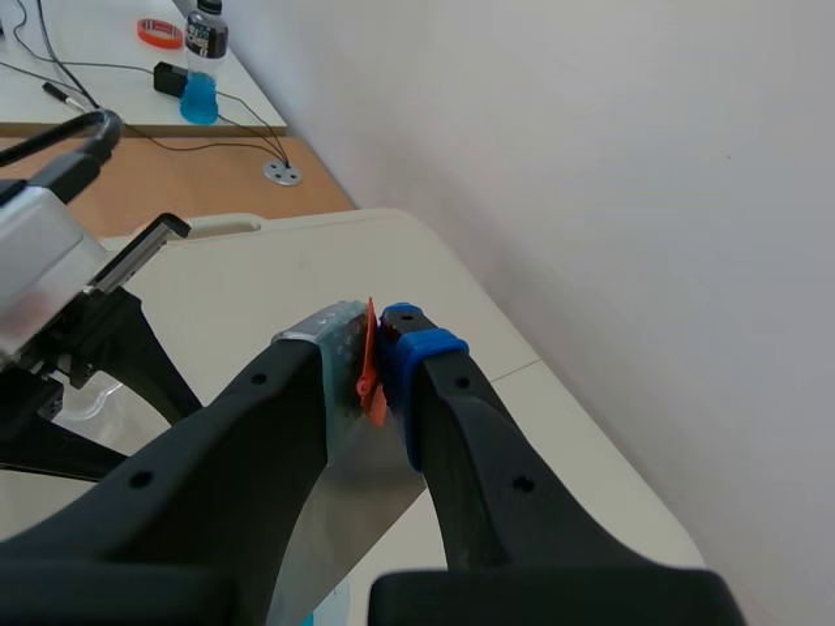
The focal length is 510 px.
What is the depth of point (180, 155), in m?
0.898
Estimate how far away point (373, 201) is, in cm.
96.0
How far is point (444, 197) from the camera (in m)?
0.825
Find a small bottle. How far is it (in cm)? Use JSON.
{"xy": [206, 31], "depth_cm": 85.4}
